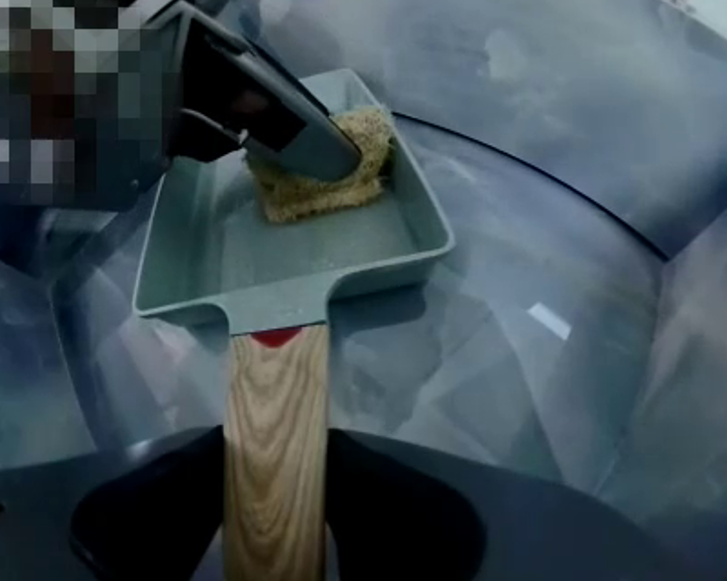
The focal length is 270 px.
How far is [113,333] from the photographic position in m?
0.143

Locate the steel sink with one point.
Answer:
[609, 117]

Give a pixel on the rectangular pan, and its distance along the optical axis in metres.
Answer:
(264, 253), 0.164 metres

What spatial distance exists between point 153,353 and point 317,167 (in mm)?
151

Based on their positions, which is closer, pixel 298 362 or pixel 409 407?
pixel 298 362

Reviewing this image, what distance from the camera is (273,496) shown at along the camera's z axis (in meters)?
0.073

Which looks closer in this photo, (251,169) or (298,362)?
(298,362)

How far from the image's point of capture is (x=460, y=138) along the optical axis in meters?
0.205

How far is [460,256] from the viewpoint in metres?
0.159

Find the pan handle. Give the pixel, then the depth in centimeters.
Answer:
(275, 442), 8.3 centimeters

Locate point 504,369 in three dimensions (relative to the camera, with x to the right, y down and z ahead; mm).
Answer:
(68, 36, 129)

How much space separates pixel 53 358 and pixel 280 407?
0.209m

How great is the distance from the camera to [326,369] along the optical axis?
97 mm

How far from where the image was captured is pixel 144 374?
0.130 metres

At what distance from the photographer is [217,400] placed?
0.409 feet

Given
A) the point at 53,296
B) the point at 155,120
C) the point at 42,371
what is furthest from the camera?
the point at 53,296

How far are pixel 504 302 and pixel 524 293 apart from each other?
1.4cm

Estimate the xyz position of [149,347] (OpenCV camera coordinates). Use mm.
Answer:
(-135, 37, 138)

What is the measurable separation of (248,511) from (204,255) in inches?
6.20

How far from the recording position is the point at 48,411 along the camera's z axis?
95 millimetres
